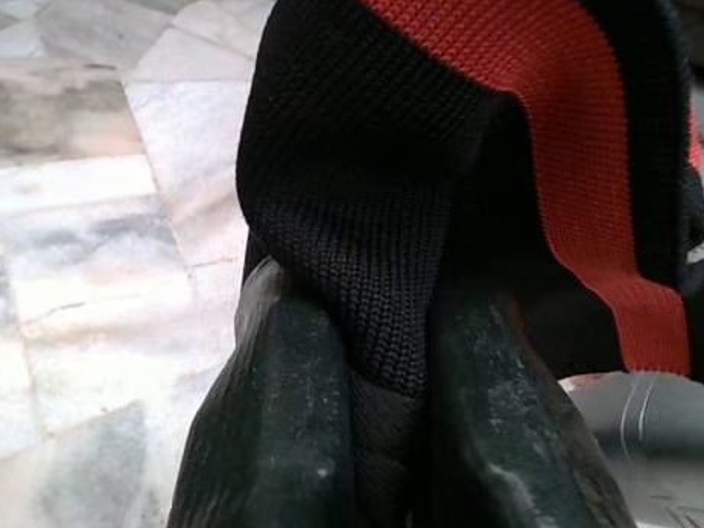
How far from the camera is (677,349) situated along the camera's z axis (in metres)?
0.08

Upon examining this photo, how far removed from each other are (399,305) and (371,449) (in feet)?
0.05

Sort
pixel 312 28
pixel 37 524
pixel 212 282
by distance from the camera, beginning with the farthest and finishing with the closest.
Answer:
1. pixel 212 282
2. pixel 37 524
3. pixel 312 28

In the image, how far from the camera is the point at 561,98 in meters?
0.07

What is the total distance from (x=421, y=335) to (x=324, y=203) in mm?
18

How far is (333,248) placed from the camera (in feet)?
0.23

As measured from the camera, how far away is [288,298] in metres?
0.07

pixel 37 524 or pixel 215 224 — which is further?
pixel 215 224

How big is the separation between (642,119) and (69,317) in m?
1.01

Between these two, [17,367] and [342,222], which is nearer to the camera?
[342,222]

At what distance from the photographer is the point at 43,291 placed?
3.176 ft

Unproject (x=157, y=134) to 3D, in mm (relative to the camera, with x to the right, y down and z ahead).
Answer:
(-390, -261, 1203)

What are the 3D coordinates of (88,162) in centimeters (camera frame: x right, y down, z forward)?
(-50.2, -19.5, 114.0)

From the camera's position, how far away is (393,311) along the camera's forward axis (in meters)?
0.07

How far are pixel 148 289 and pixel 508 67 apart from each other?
0.99 metres

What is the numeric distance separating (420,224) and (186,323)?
3.097ft

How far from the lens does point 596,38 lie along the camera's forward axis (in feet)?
0.21

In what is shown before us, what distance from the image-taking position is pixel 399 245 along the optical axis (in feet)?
0.23

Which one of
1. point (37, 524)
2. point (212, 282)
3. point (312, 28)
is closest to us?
point (312, 28)

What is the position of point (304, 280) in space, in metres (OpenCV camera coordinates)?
(-0.005, 0.002, 0.069)

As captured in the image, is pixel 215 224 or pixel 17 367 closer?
pixel 17 367

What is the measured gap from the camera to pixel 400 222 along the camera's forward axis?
70 mm
